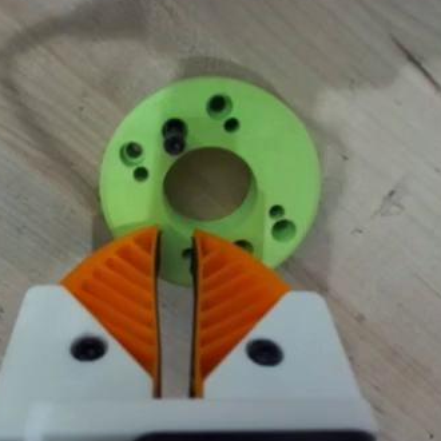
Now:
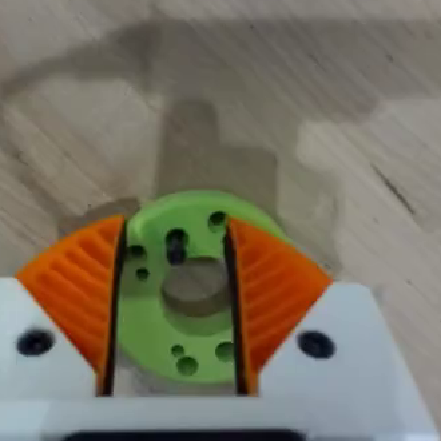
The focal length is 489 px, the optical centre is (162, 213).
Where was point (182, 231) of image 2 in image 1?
[180, 122]
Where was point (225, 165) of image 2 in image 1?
[225, 49]
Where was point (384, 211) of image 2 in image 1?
[407, 90]
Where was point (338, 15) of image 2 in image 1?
out of view
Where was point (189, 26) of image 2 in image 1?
out of view
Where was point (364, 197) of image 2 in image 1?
[383, 75]
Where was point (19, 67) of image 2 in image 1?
out of view
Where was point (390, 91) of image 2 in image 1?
out of view
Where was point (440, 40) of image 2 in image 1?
out of view
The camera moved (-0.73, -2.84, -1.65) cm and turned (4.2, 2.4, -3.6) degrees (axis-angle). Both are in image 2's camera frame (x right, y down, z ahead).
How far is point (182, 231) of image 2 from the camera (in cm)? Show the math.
In image 1: (180, 122)
Lens distortion: small
Without the rotation = (180, 122) rotated by (-4.2, -2.4, 3.6) degrees = (164, 159)
Shift in y = 159 - 231 = -72 px
Pixels from centre = 159 - 213 = -54 px
Depth = (focal length * move down - pixels from centre * move ahead) / shift = (489 * (-2.84) - (-54) * (-1.65)) / (-72) = (-1388.76 - 89.1) / (-72) = -1477.86 / (-72) = 20.5 cm
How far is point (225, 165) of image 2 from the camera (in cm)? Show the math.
In image 1: (225, 49)
Lens distortion: small
Without the rotation = (225, 49) rotated by (-4.2, -2.4, 3.6) degrees = (212, 92)
Shift in y = 92 - 165 = -73 px
Pixels from centre = 92 - 213 = -121 px
Depth = (focal length * move down - pixels from centre * move ahead) / shift = (489 * (-2.84) - (-121) * (-1.65)) / (-73) = (-1388.76 - 199.65) / (-73) = -1588.41 / (-73) = 21.8 cm
